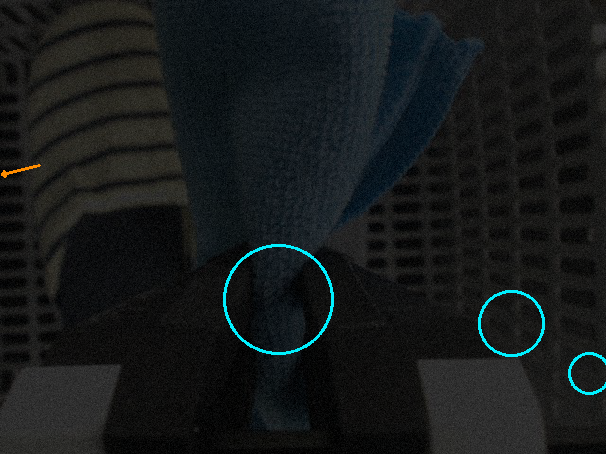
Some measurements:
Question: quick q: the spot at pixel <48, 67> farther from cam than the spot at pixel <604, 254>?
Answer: Yes

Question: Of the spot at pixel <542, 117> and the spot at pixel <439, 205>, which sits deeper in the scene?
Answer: It would be the spot at pixel <439, 205>.

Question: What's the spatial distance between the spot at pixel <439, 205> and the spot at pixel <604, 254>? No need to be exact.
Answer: It's about 0.18 m.

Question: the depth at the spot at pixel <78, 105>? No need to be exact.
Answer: Roughly 0.31 m from the viewpoint.

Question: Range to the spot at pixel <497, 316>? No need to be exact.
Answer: The camera is 0.36 m from the spot at pixel <497, 316>.

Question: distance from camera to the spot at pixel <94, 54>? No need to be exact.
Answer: Approximately 0.32 m.

